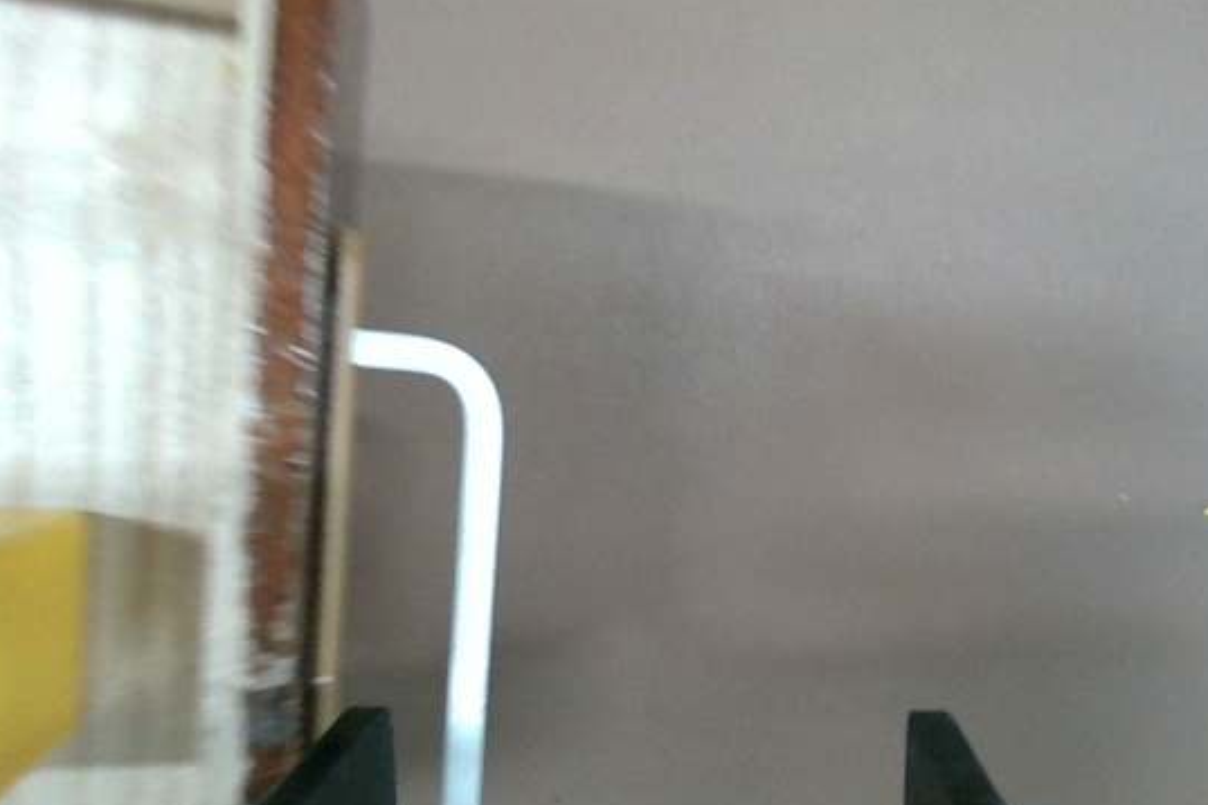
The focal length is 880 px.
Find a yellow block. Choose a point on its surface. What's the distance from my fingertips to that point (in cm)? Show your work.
Where the fingertips would meet: pixel (651, 764), depth ~ 16.4 cm
Yellow block: pixel (28, 653), depth ~ 20.1 cm
Forward = object depth - fingertip depth = 20.1 - 16.4 = 3.7 cm
Right of the fingertips ~ -14.7 cm
Down from the fingertips ~ -1.1 cm
Straight-line distance = sqrt(forward**2 + right**2 + down**2) = sqrt(3.7**2 + (-14.7)**2 + (-1.1)**2) = 15.2 cm
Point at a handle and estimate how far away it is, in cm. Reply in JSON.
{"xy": [469, 558], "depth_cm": 31.9}
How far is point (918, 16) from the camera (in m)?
0.353
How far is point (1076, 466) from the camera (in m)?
0.378
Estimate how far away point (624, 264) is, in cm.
32.8
